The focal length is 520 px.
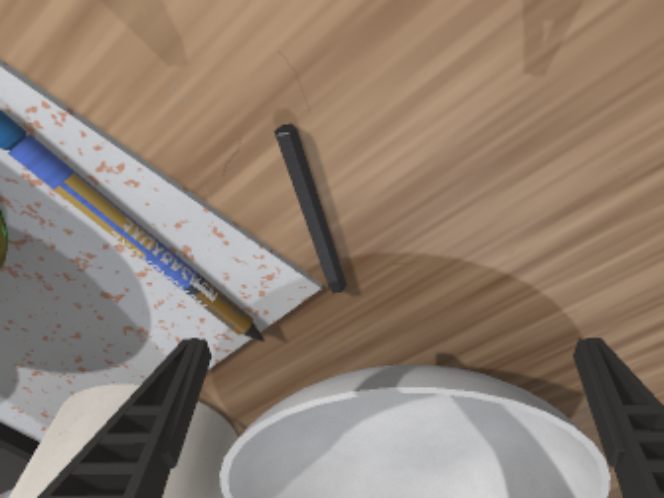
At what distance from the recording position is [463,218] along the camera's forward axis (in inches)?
6.01

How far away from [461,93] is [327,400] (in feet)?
0.326

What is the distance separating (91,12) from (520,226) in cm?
12.5

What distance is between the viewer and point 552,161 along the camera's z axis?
5.36 inches

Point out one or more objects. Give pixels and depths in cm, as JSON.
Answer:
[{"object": "bowl", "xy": [414, 471], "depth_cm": 24.7}, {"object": "pen", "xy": [109, 218], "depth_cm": 15.6}]

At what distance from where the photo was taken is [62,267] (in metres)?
0.182

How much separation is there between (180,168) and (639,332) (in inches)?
6.38

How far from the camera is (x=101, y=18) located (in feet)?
0.414

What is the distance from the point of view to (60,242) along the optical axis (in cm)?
17.4

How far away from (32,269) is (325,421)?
0.122 meters

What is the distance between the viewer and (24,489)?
20.2cm

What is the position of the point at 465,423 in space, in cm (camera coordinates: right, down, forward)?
(5.6, 7.2, 21.8)

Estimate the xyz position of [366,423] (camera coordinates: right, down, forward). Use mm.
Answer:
(16, 72, 224)

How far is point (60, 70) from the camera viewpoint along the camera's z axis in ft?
0.448

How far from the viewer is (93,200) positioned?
154 millimetres
